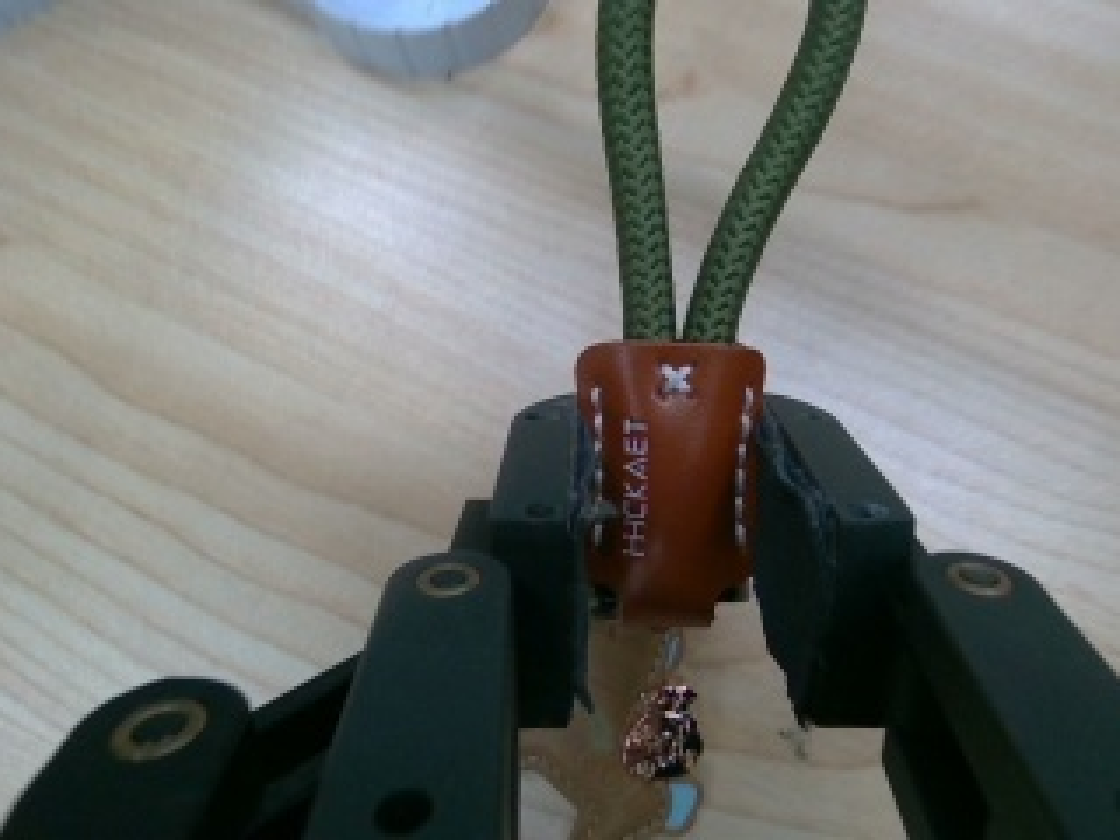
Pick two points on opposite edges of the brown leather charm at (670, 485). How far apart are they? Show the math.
True size ≈ 3.2 cm
Endpoints: (670, 344), (670, 624)
Size in the image = 624 - 344 = 280 px
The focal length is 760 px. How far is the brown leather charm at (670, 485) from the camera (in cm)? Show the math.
Depth = focal length · true size / size in the image = 760 · 3.2 / 280 = 8.7 cm
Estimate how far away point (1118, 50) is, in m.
0.162
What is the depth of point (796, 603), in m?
0.081
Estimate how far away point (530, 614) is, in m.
0.075
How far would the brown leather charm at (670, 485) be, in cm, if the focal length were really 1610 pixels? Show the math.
Depth = focal length · true size / size in the image = 1610 · 3.2 / 280 = 18.4 cm
